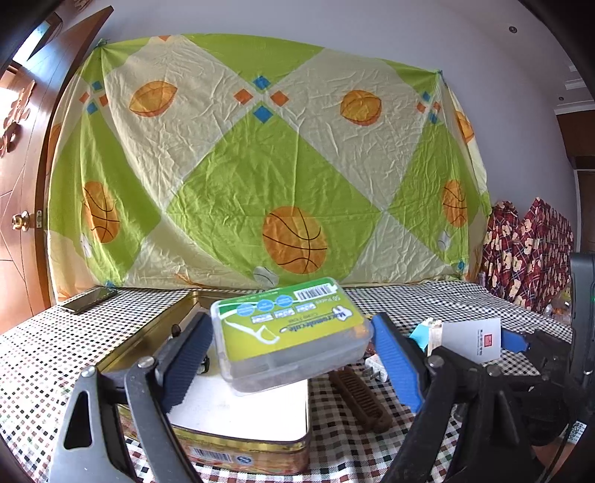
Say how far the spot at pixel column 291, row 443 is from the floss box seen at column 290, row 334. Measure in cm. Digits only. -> 7.6
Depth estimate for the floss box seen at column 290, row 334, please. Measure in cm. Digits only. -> 10.2
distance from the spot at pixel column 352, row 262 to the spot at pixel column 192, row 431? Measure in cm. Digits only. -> 52.3
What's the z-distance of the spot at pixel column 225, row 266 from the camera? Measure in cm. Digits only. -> 53.5
